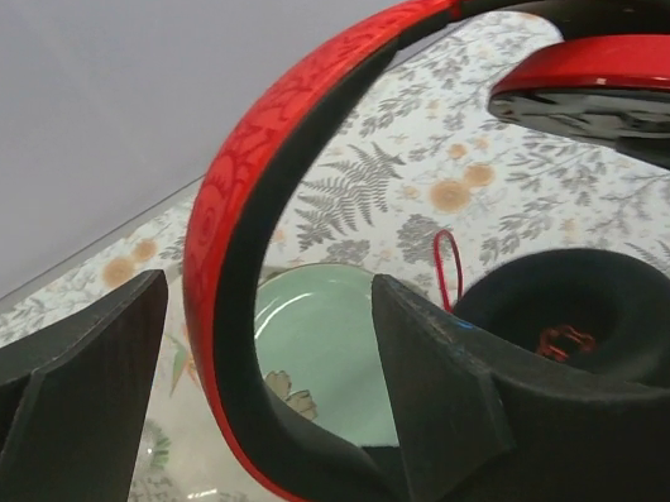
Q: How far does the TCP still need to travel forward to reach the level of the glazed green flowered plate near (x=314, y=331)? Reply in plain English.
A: 5.9 inches along the approach axis.
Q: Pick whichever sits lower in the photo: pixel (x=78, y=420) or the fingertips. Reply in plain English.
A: Pixel (x=78, y=420) is lower in the photo.
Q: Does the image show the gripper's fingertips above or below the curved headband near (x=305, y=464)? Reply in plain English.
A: The gripper's fingertips appear above the curved headband near (x=305, y=464) in the image.
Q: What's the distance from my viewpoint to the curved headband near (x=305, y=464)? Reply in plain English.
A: Maybe 5.5 inches.
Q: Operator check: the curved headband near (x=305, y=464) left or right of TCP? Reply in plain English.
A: Right, judging by the image.
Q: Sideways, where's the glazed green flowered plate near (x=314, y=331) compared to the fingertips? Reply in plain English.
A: 1.7 inches to the right, more or less.
